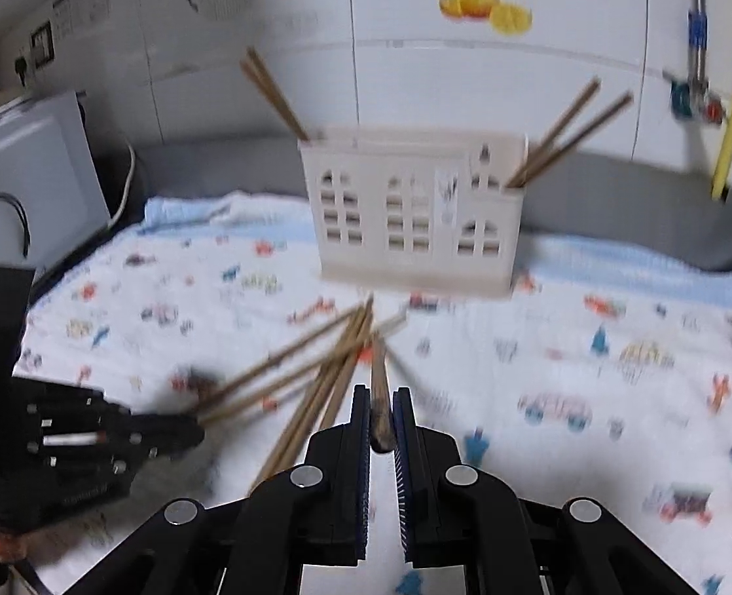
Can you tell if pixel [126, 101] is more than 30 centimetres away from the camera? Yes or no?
Yes
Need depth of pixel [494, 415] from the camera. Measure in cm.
~26 centimetres
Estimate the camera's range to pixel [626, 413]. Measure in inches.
~10 inches
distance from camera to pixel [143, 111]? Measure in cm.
~52 centimetres
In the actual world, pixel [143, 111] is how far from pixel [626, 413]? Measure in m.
~0.72 metres
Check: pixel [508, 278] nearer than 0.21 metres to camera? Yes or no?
No
